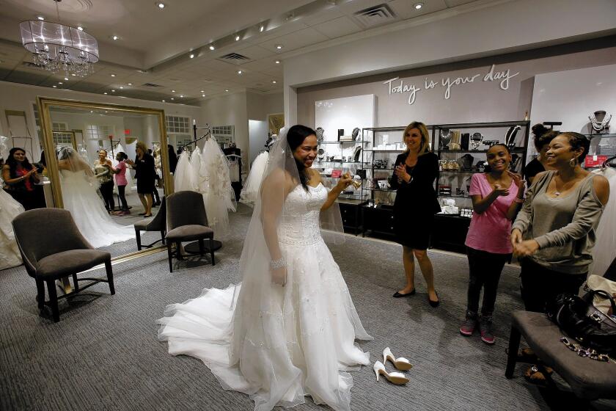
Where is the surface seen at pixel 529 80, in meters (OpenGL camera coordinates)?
(3.04, 1.72, -3.88)

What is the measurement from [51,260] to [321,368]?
2708 millimetres

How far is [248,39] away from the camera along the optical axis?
476cm

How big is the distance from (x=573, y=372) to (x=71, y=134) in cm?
472

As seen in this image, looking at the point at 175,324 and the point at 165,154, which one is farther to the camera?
the point at 165,154

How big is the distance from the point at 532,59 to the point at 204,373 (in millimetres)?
5275

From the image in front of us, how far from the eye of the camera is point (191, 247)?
4.42 meters

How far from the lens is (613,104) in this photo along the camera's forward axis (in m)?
3.36

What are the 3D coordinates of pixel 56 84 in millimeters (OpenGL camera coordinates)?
(-4801, 2320, -5391)

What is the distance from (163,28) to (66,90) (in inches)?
105

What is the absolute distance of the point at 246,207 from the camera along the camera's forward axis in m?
7.88

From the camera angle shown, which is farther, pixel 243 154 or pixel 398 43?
pixel 243 154

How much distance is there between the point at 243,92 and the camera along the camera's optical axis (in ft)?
30.0

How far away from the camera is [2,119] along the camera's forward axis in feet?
12.0

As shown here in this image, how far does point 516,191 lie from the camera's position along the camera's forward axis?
2117 millimetres

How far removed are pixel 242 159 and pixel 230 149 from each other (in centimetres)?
96

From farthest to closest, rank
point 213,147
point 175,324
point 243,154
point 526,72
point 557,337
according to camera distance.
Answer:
point 243,154 > point 213,147 > point 526,72 > point 175,324 > point 557,337

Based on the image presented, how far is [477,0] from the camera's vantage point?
3.72m

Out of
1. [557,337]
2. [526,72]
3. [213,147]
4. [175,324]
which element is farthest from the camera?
[213,147]

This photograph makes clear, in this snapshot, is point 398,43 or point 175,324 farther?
point 398,43

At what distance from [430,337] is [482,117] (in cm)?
353

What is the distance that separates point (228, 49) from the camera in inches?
208

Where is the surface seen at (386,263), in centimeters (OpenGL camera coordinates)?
(109, -80, -392)
